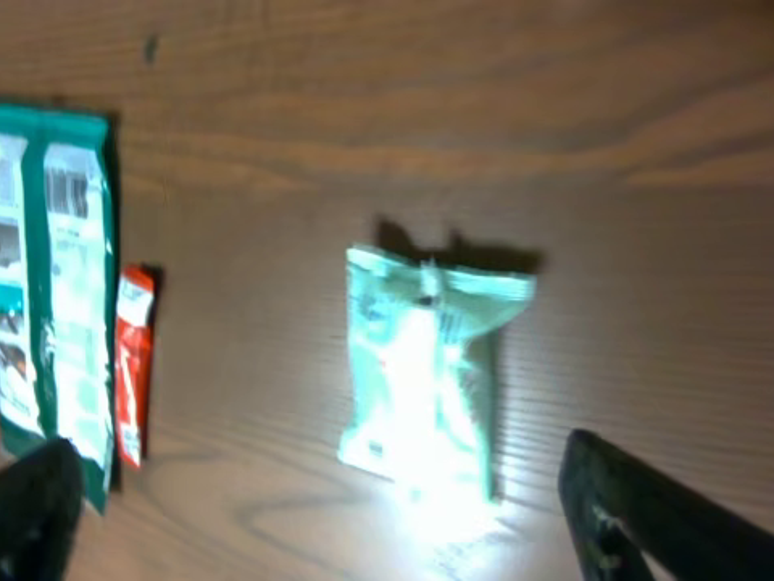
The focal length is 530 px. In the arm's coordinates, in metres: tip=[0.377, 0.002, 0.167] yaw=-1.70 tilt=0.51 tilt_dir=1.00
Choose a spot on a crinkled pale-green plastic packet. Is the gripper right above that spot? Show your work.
Crinkled pale-green plastic packet: pixel (431, 312)
Spot straight below the gripper: (472, 301)
Offset right in the picture ≈ -0.016 m
Offset up in the picture ≈ -0.006 m
Picture right, in the arm's axes = (cos(yaw), sin(yaw)) = (cos(-1.70), sin(-1.70)) = (-0.129, -0.992)
Picture up, in the arm's axes = (-sin(yaw), cos(yaw)) = (0.992, -0.129)
Move = offset right × picture right + offset up × picture up = -0.016 × (-0.129, -0.992) + (-0.006) × (0.992, -0.129) = (-0.004, 0.017) m
Goal = tip + move = (0.377, 0.002) + (-0.004, 0.017) = (0.373, 0.019) m
Length of the move = √((-0.004)² + 0.017²) = 0.017 m
Lined up (within 0.02 m)? 0.017 < 0.02, so yes
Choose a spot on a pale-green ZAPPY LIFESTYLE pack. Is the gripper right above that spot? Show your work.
Pale-green ZAPPY LIFESTYLE pack: pixel (44, 184)
Spot straight below the gripper: (472, 301)
Offset right in the picture ≈ -0.288 m
Offset up in the picture ≈ 0.045 m
Picture right, in the arm's axes = (cos(yaw), sin(yaw)) = (cos(-1.70), sin(-1.70)) = (-0.129, -0.992)
Picture up, in the arm's axes = (-sin(yaw), cos(yaw)) = (0.992, -0.129)
Move = offset right × picture right + offset up × picture up = -0.288 × (-0.129, -0.992) + 0.045 × (0.992, -0.129) = (0.082, 0.280) m
Goal = tip + move = (0.377, 0.002) + (0.082, 0.280) = (0.459, 0.282) m
Length of the move = √(0.082² + 0.280²) = 0.292 m
Lined up (within 0.02 m)? 0.292 ≥ 0.02, so no
